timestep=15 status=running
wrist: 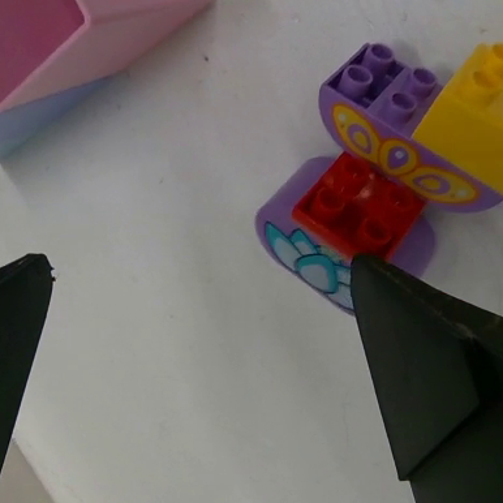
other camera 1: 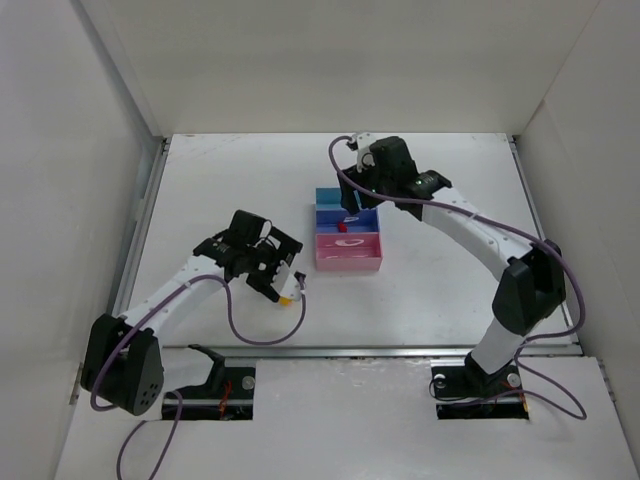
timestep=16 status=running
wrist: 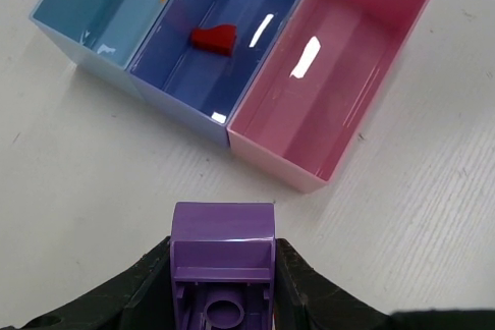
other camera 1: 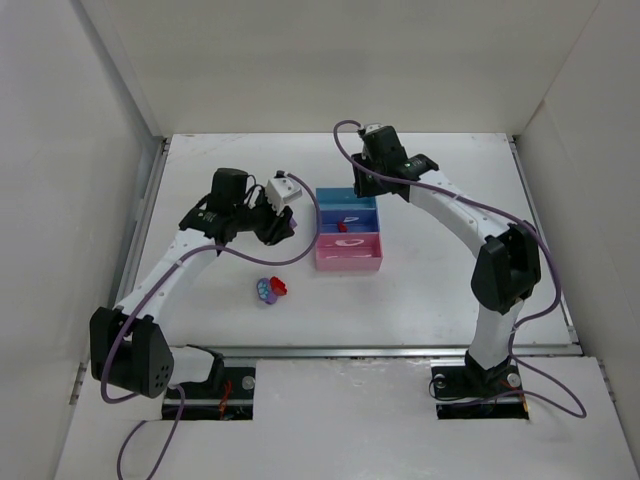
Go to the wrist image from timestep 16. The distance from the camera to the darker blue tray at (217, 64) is 321 mm.
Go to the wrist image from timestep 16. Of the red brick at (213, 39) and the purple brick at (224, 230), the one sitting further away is the red brick.
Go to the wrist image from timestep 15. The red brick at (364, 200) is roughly 31 mm across.
